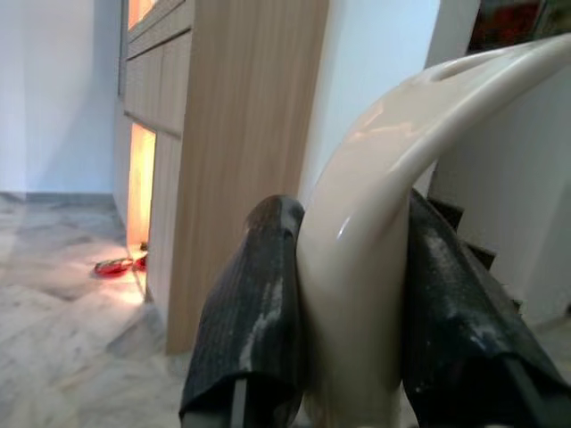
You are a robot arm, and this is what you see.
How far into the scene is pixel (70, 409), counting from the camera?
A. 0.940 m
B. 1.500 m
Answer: A.
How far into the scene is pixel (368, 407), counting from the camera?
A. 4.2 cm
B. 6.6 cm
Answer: B.
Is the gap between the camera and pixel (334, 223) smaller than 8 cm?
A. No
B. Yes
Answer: B.
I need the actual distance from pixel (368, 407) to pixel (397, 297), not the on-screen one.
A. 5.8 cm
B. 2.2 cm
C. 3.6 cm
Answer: B.
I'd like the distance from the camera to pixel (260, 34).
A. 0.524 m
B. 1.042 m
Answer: B.
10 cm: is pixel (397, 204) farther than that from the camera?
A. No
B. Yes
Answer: A.
